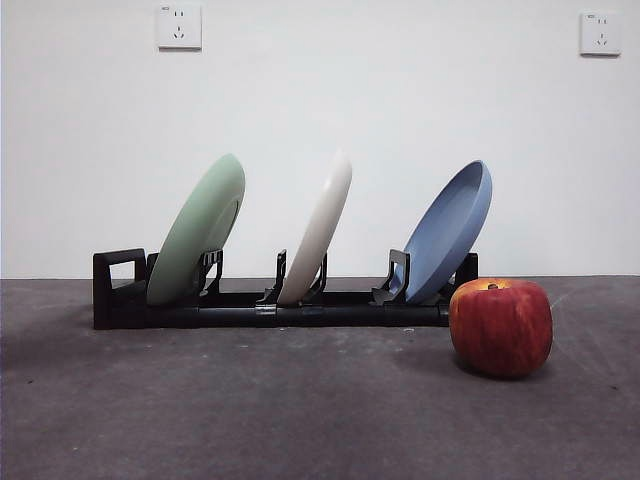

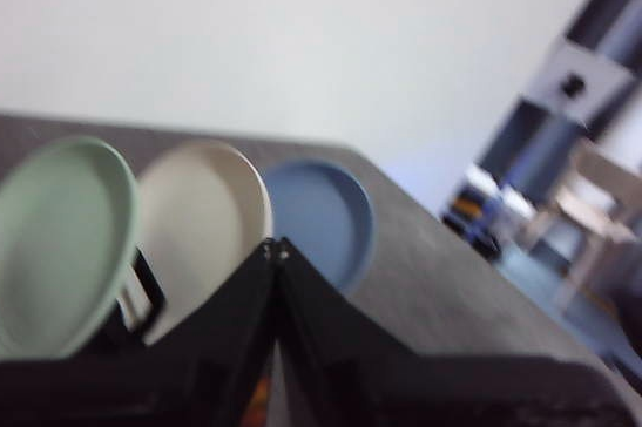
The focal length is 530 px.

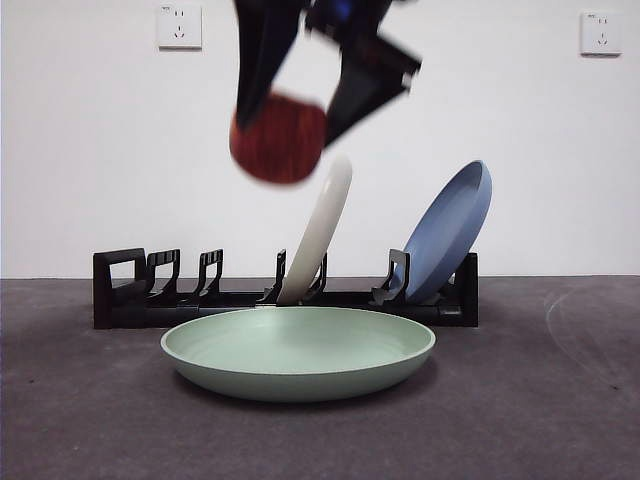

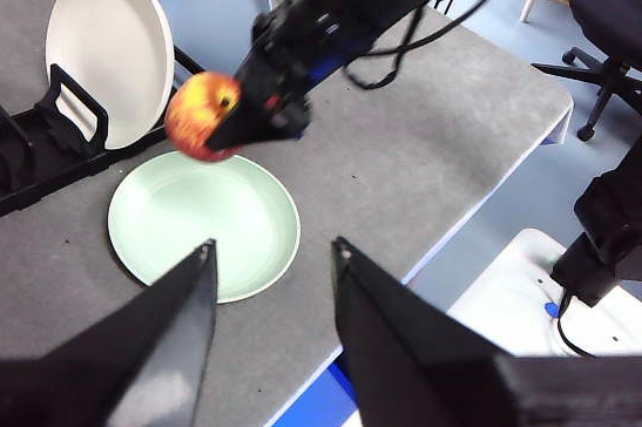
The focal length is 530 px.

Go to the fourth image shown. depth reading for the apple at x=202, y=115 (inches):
16.8
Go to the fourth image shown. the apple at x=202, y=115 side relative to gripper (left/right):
left
